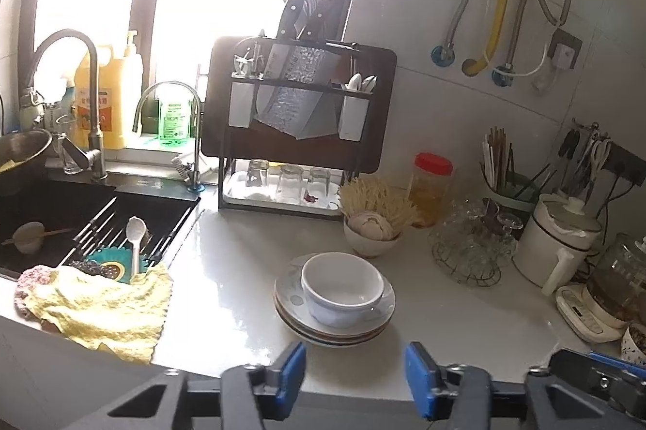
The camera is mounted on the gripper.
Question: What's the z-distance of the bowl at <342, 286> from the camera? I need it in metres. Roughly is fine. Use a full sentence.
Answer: The camera is separated from the bowl at <342, 286> by 0.61 m.

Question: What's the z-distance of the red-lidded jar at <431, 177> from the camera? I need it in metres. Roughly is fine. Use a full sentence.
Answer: The camera is separated from the red-lidded jar at <431, 177> by 0.82 m.

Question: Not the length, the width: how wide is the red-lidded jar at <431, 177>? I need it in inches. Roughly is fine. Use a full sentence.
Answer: A gripper closing on the red-lidded jar at <431, 177> needs an opening of about 4 in.

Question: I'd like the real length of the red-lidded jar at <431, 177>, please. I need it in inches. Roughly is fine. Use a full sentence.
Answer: A ruler laid along the red-lidded jar at <431, 177> would read about 7 in.

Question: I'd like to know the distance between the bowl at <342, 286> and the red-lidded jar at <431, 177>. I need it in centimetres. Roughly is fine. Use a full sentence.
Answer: The bowl at <342, 286> and the red-lidded jar at <431, 177> sit about 38 cm from each other.

